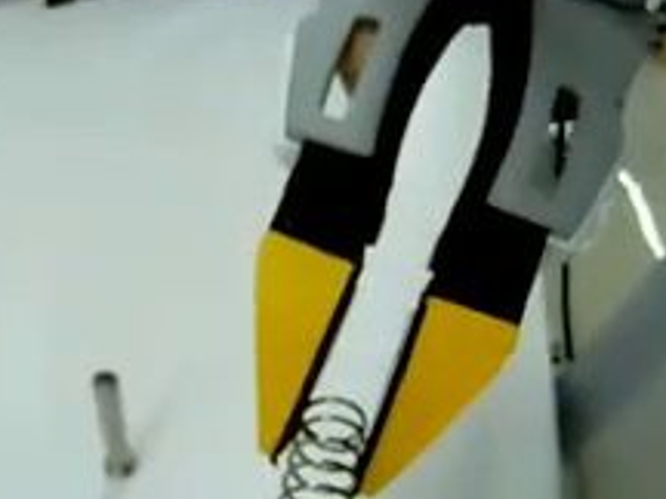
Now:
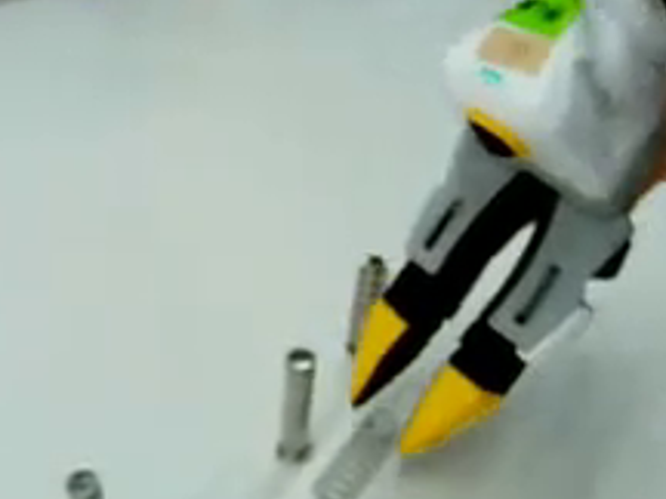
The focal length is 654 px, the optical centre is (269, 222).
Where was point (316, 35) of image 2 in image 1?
[64, 84]
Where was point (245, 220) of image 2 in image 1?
out of view
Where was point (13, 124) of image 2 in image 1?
out of view
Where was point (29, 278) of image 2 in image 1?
out of view
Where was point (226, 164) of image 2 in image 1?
out of view
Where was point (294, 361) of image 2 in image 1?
out of view
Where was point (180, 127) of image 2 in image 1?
out of view
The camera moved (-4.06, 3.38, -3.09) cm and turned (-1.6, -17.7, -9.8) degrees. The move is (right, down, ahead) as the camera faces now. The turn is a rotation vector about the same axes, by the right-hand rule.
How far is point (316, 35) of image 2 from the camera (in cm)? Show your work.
In image 1: (64, 84)
Lens distortion: too large to triangulate
Depth by eye ≈ 91.0 cm
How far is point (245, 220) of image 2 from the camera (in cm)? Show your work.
In image 1: out of view, so can't triangulate
Depth by eye ≈ 45.5 cm
